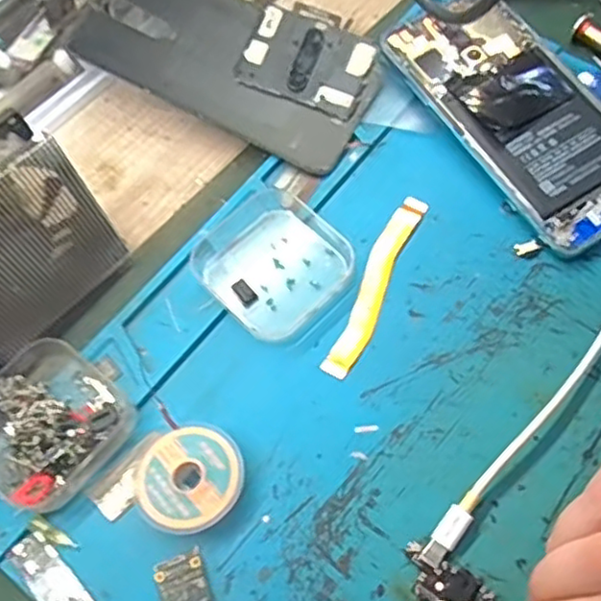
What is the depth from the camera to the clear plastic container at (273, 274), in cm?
31.9
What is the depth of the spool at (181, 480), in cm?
27.8
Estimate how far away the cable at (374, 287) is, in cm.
31.7
